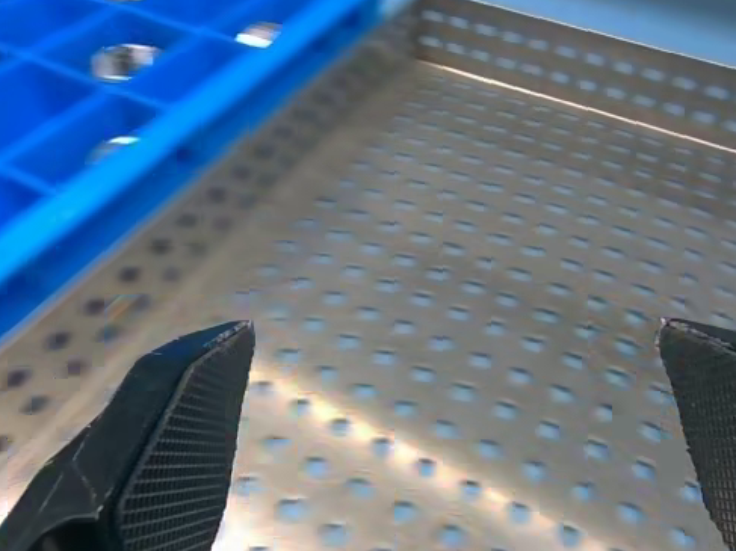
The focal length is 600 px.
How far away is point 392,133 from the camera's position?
0.35 meters

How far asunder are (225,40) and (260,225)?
0.12m

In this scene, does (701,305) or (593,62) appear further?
(593,62)

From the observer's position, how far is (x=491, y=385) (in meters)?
0.24

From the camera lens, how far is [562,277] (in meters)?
0.28

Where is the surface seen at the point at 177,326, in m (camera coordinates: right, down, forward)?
(-0.079, 0.021, 0.251)

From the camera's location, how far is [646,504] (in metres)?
0.21

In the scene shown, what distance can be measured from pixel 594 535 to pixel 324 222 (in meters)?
0.18

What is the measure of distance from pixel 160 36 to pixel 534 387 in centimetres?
29.8

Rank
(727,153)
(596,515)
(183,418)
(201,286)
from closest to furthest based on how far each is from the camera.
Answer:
(183,418), (596,515), (201,286), (727,153)

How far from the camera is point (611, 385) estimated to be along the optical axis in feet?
0.80

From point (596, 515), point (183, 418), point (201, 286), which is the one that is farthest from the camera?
point (201, 286)

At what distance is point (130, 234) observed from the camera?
0.26 meters

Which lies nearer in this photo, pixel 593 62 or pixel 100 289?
pixel 100 289

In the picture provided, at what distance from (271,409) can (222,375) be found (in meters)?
0.15

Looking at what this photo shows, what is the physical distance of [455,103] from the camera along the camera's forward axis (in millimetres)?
372

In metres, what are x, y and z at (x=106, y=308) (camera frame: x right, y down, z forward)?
(-0.104, 0.013, 0.241)

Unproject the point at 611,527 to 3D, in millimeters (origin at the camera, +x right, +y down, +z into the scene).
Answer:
(85, 88, 206)

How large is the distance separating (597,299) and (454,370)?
80 mm

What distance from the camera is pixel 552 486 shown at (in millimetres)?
216

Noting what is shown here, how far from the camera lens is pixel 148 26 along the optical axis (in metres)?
0.36

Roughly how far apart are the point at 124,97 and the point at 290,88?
0.09 meters

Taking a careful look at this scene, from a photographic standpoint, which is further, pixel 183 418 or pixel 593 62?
pixel 593 62
